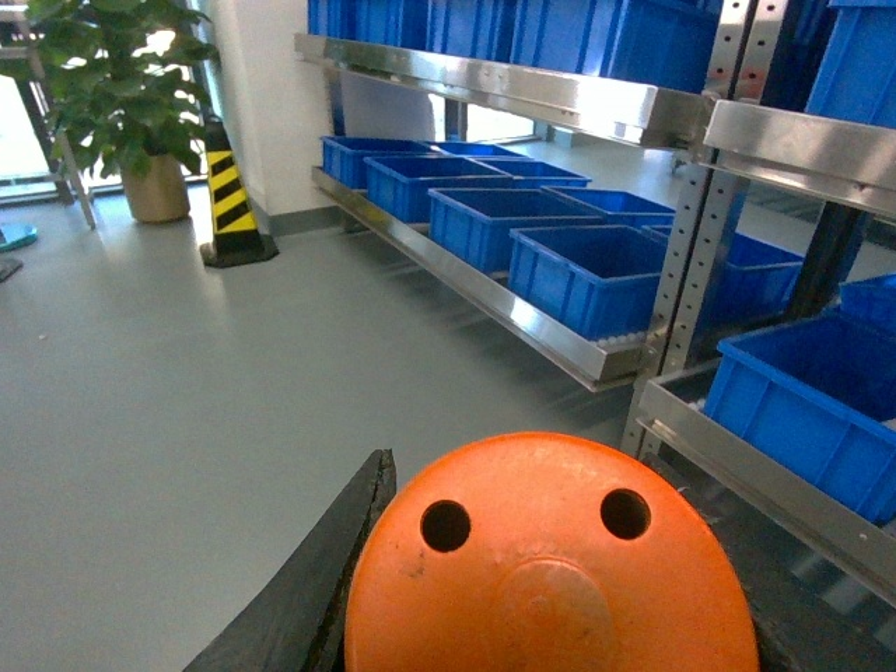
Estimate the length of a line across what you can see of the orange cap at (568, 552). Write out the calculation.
Physical span ≈ 4.2 cm
Endpoints: (364, 552), (723, 552)
Span in pixels = 723 - 364 = 359 px
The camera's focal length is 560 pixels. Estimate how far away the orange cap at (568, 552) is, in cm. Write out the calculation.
Distance from the camera = focal length * physical span / span in pixels = 560 * 4.2 / 359 = 6.6 cm
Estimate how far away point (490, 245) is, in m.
1.61
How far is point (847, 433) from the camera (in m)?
0.87
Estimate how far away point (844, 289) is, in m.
1.29
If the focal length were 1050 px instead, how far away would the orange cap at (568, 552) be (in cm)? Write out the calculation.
Distance from the camera = focal length * physical span / span in pixels = 1050 * 4.2 / 359 = 12.3 cm
